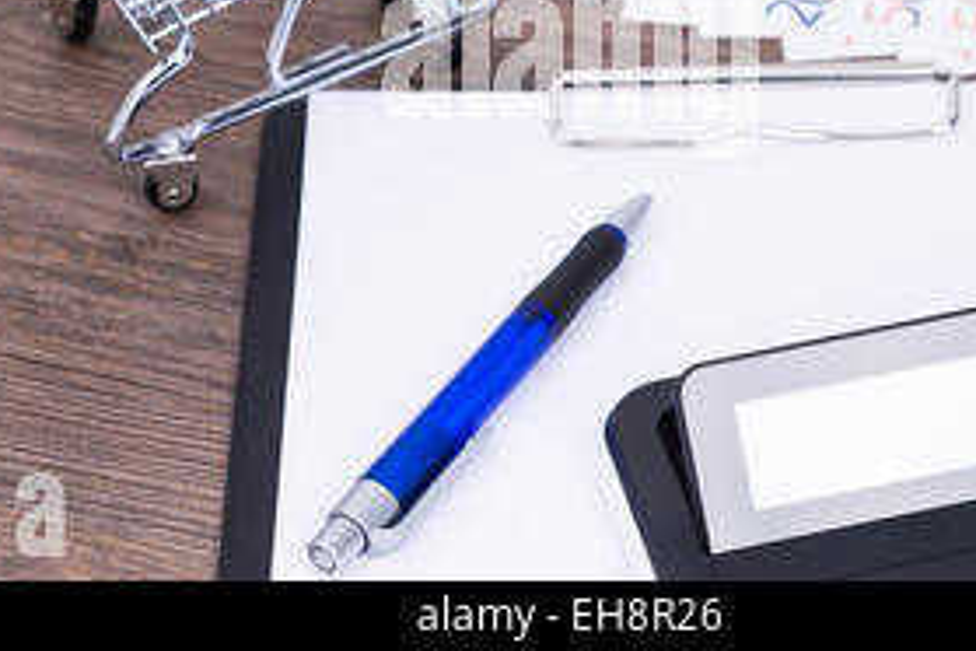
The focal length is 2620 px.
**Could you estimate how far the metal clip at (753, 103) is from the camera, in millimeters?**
643 mm.

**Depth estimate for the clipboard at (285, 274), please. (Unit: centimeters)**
61.3 cm.

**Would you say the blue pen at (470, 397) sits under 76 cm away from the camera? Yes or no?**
Yes.

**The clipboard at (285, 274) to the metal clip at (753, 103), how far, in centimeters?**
12.2 cm.

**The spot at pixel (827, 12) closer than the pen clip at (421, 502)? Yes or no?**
No.

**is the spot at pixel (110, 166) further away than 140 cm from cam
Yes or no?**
No.

